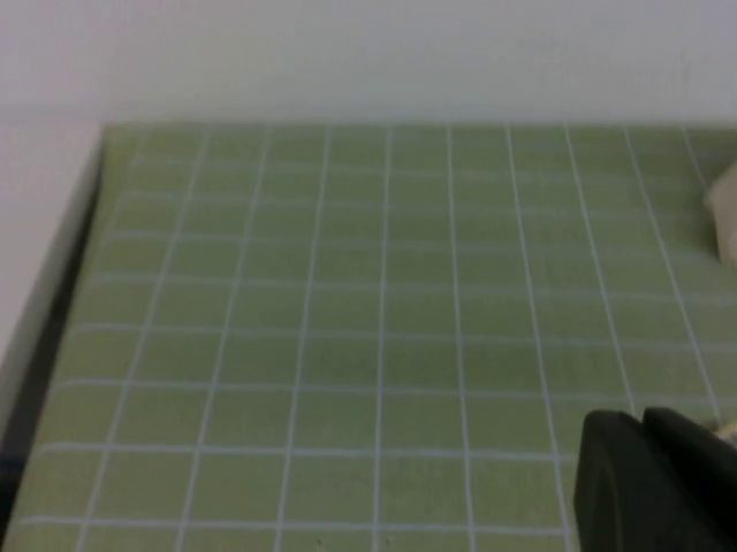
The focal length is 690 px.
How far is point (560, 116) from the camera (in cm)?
59.9
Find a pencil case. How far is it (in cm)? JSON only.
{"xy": [726, 207], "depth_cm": 47.7}
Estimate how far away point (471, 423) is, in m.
0.403
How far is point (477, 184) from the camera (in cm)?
54.1
